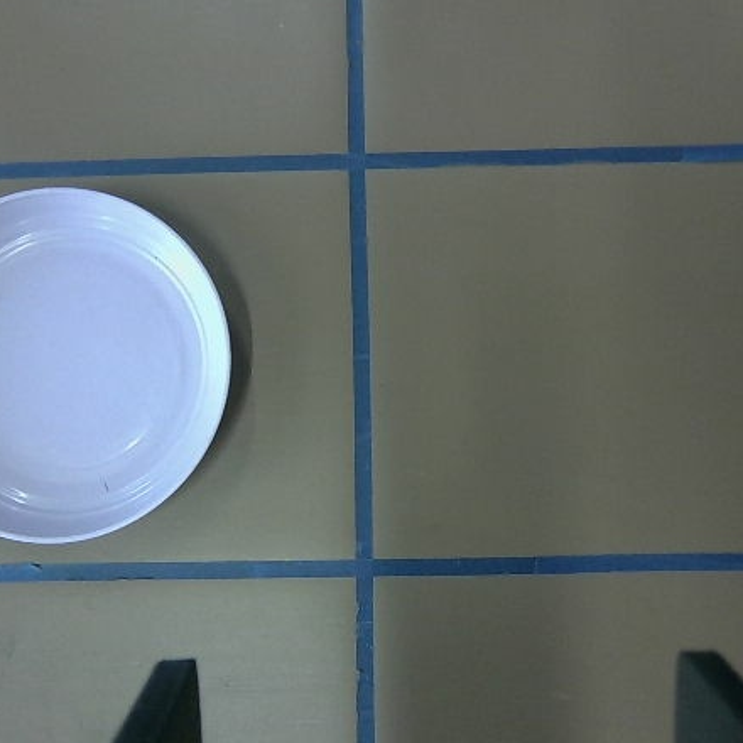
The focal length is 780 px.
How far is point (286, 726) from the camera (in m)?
0.440
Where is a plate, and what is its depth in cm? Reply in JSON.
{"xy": [56, 353], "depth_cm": 45.5}
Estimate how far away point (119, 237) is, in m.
0.452
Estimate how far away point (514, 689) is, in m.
0.438
